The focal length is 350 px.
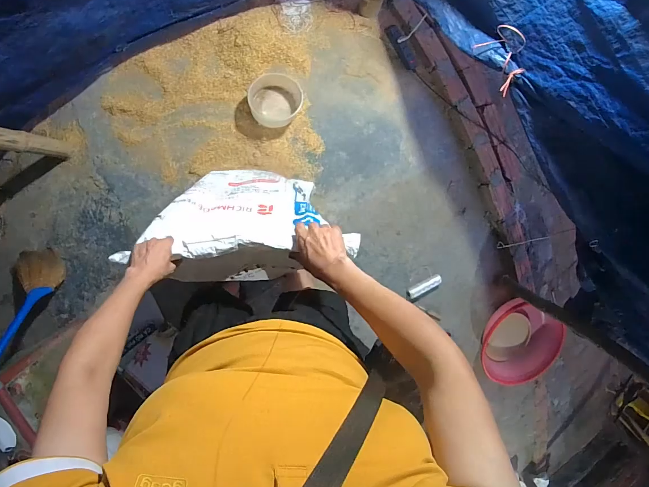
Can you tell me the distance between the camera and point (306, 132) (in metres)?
1.213

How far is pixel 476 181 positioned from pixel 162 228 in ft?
4.158

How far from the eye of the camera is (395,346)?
394 mm

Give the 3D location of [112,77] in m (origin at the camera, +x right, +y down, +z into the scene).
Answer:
(-0.748, -0.644, 1.012)

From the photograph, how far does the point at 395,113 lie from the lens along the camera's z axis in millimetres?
1290

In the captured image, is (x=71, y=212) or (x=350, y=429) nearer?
(x=350, y=429)

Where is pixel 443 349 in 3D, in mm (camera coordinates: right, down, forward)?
(130, 108, 344)

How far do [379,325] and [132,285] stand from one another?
345mm

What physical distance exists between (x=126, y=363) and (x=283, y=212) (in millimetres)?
887

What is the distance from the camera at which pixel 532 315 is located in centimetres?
145.7

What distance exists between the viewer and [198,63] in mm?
1096

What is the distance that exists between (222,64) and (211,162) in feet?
1.222

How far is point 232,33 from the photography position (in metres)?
1.068

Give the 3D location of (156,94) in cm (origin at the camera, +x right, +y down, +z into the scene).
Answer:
(-57.9, -55.9, 107.4)

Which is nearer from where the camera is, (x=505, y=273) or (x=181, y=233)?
(x=181, y=233)

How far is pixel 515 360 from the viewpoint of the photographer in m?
1.521

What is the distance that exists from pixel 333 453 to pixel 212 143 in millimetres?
1129

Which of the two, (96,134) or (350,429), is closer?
(350,429)

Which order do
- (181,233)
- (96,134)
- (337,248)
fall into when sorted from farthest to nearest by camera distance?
(96,134)
(181,233)
(337,248)

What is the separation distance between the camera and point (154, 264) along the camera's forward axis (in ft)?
1.674

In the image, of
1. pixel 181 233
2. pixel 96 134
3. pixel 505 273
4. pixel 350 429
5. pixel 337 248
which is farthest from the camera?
pixel 505 273

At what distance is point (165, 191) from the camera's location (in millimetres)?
1135

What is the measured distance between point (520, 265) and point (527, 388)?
73.6cm
